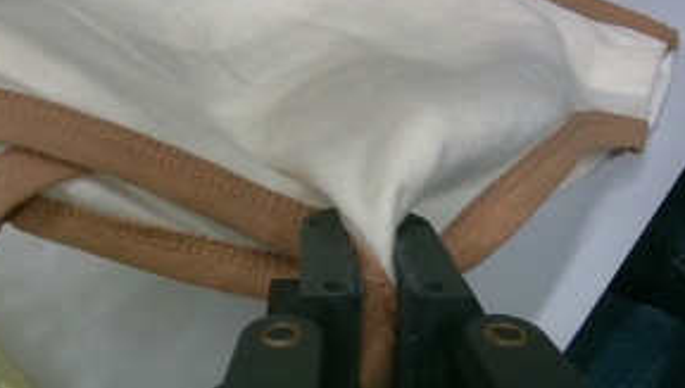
<question>Work out how far pixel (310, 308) is from pixel (669, 363). (Unit: metres)</question>
<answer>I'd say 0.245 metres.</answer>
<question>Find the difference in distance from the camera, pixel (657, 370) versus pixel (205, 313). (Unit: metres)</question>
<answer>About 0.073 metres.</answer>
<question>Please report the distance between the lens and pixel (415, 379). (Unit: metres)</question>
<answer>That's 0.078 metres.</answer>
<question>please estimate depth for pixel (310, 308)
(Unit: metres)</question>
<answer>About 0.076 metres from the camera.</answer>
<question>Depth of pixel (669, 363) from the viewer, in metres?</question>
<answer>The depth is 0.250 metres.</answer>
